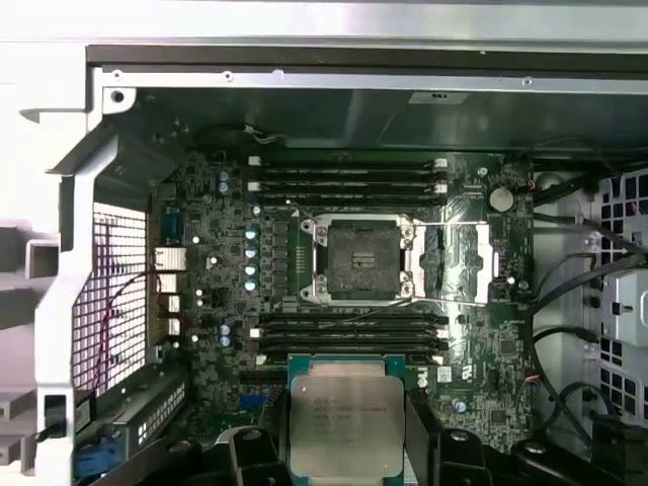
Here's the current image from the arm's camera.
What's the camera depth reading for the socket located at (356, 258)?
0.331 meters from the camera.

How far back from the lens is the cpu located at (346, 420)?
About 0.151 meters.

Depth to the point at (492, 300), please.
Somewhere near 0.335 meters.

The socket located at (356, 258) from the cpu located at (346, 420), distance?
That's roughly 0.189 meters.

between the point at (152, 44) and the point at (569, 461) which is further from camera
Probably the point at (152, 44).

